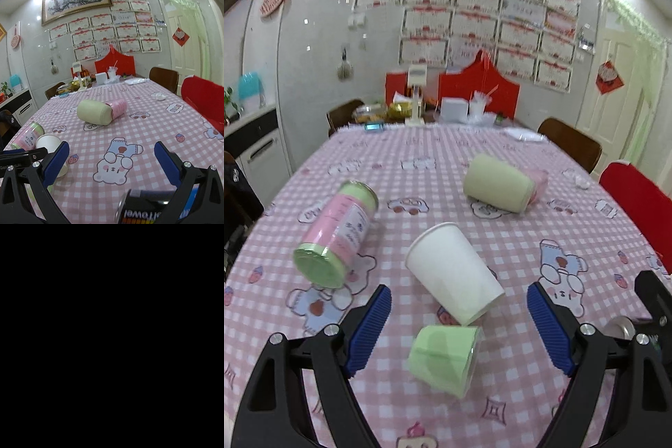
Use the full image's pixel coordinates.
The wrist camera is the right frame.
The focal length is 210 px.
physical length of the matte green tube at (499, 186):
10 cm.
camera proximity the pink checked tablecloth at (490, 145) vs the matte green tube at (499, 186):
The matte green tube.
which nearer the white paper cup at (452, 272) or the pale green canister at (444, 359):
The pale green canister.
